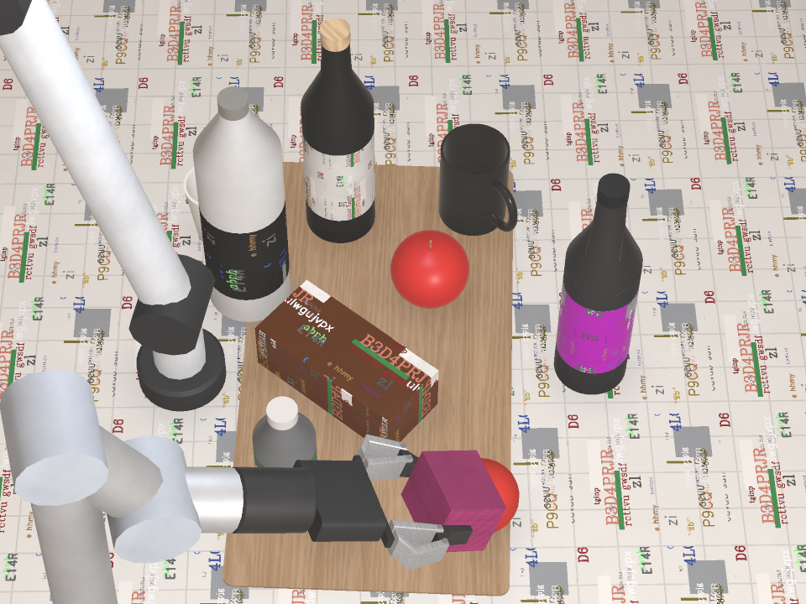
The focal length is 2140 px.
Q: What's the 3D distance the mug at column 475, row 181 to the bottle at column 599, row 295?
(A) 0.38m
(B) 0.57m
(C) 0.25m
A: C
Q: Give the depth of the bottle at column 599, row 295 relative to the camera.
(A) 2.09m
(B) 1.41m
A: A
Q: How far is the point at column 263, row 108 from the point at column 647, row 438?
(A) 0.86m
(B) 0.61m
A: B
